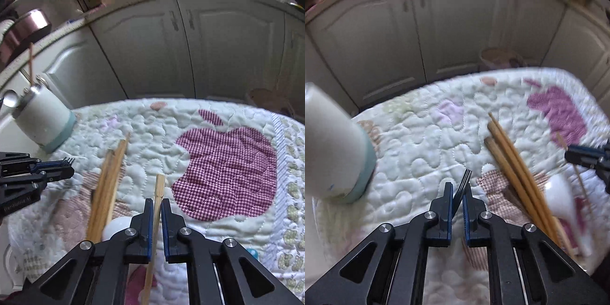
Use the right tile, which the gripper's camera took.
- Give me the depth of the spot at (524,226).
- Close to 6.5 cm.
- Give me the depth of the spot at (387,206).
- Close to 13.4 cm.
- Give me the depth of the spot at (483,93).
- Close to 18.3 cm.
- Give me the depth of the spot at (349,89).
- Close to 57.0 cm.
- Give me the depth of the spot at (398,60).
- Close to 56.7 cm.
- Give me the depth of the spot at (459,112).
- Close to 17.2 cm.
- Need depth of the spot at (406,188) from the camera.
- I'd say 14.1 cm.
